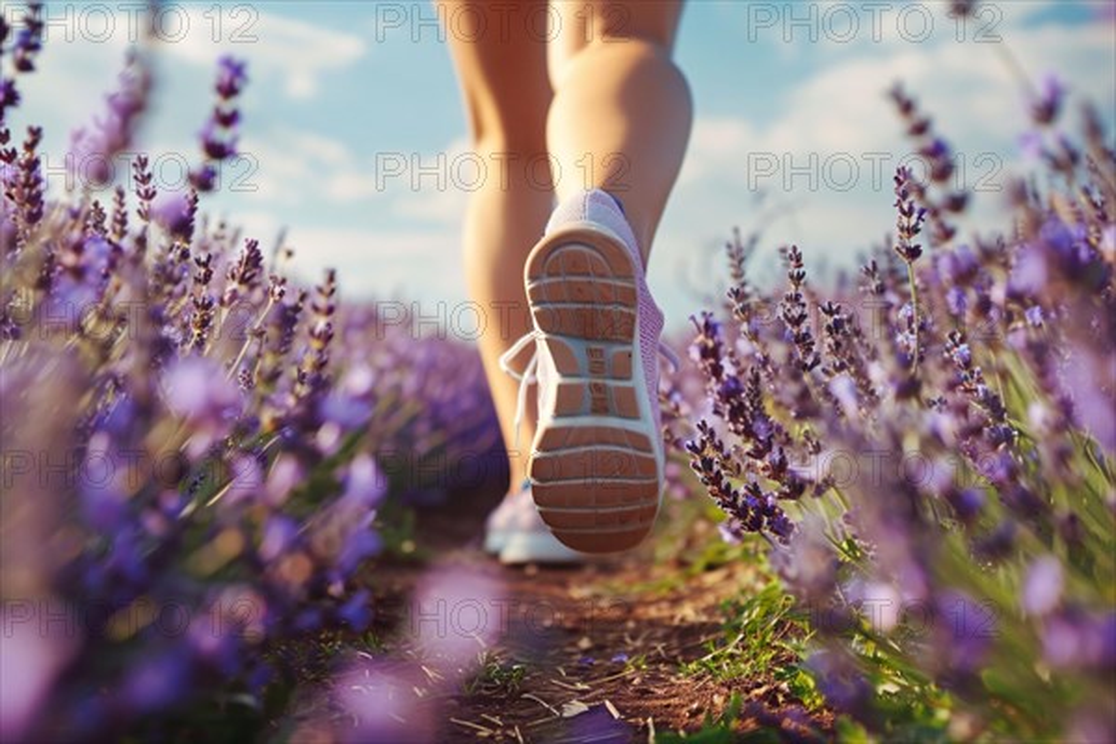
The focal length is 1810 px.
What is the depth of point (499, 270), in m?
1.60
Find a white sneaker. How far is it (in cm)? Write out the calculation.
Location: (594, 380)
Edges: (586, 194), (601, 551)
Size in pixels = √((601 − 586)² + (551 − 194)²) = 357 px
Real size ≈ 25.5 cm
Distance = focal length × real size ÷ size in pixels = 1810 × 25.5 ÷ 357 = 129.3 cm
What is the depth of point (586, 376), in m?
1.29
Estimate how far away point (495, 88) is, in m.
1.67
